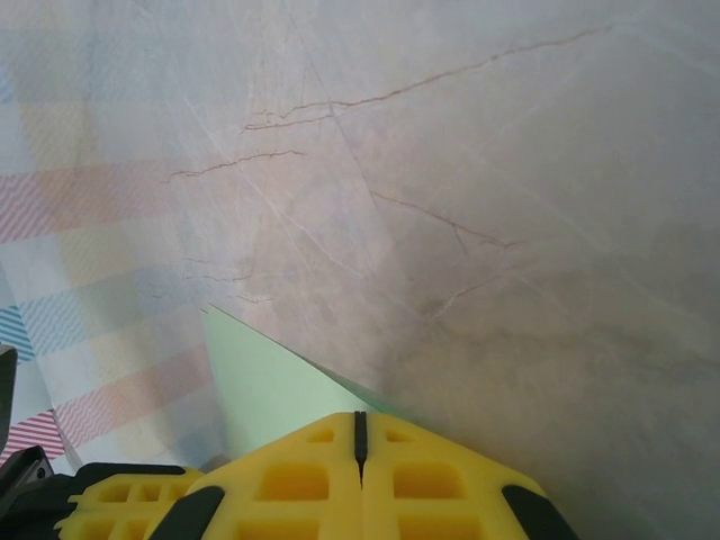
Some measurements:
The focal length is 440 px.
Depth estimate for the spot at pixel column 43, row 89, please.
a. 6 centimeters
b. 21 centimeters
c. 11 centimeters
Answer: b
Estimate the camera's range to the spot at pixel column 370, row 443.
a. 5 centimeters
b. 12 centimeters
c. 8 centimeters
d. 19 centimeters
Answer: c
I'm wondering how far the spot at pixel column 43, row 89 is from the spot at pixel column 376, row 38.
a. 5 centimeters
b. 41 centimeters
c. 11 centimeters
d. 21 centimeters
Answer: d
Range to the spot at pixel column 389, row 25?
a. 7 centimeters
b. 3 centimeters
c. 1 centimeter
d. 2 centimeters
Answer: a
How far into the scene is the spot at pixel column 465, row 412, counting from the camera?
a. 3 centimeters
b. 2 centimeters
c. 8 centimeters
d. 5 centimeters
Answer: c
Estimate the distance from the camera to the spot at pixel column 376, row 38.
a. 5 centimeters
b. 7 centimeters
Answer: b
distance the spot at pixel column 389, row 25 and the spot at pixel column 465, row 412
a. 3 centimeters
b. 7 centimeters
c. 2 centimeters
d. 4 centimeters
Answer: b
